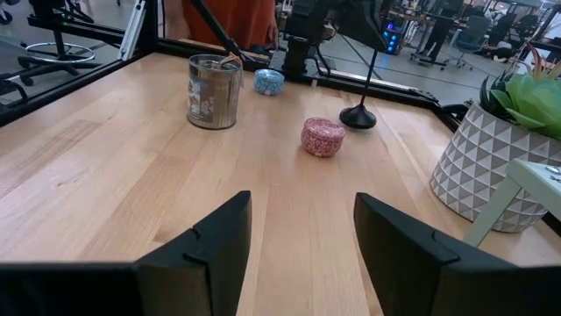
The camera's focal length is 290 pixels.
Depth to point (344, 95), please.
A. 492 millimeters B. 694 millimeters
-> B.
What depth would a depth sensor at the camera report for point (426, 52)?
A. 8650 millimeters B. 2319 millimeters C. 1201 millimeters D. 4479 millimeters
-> D.
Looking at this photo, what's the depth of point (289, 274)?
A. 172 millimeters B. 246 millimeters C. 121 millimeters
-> B.
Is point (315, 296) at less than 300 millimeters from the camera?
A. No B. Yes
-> B.
